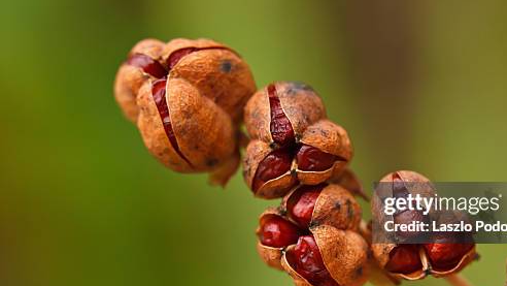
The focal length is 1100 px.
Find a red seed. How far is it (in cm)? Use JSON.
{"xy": [279, 120], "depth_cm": 9.9}
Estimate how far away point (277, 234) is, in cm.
9.8
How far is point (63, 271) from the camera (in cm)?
13.6
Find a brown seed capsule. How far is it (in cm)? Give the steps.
Location: (187, 102)
Edge pixels: (145, 40), (233, 172)
Apparent size = √((233 − 145)² + (172 − 40)²) = 159 px
Physical size ≈ 1.5 cm
Depth = focal length × physical size ÷ apparent size = 1100 × 1.5 ÷ 159 = 10.4 cm
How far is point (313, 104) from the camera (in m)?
0.101
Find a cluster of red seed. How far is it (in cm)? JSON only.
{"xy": [316, 187], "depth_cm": 10.0}
